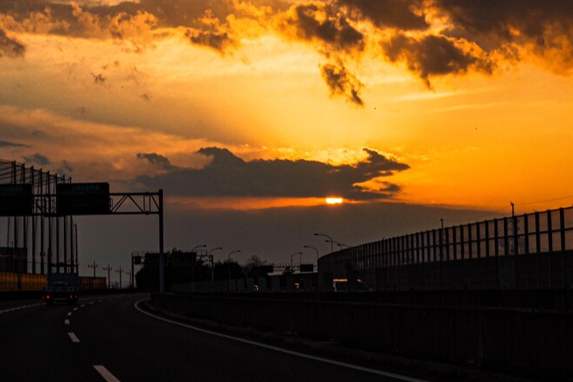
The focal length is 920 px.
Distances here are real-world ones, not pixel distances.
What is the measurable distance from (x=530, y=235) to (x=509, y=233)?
2.16 metres

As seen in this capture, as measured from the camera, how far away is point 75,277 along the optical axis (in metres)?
66.5

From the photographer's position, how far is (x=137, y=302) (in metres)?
65.8

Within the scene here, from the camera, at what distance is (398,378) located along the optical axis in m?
12.1

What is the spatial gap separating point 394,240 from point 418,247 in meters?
6.49

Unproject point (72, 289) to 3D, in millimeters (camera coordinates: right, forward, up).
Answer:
(-14040, 61077, -6483)

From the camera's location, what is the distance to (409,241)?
57416 millimetres

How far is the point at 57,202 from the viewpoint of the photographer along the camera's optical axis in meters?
64.9

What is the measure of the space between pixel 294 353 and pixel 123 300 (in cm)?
6127

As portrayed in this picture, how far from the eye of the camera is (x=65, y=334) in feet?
73.7

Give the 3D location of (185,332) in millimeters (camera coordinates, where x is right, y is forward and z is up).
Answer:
(-2522, 23267, -3563)

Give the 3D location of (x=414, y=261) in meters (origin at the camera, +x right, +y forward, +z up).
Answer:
(7.86, 56.08, -4.36)

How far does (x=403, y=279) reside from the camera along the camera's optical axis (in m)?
52.7

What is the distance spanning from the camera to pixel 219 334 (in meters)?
22.6

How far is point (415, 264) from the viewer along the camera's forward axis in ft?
167
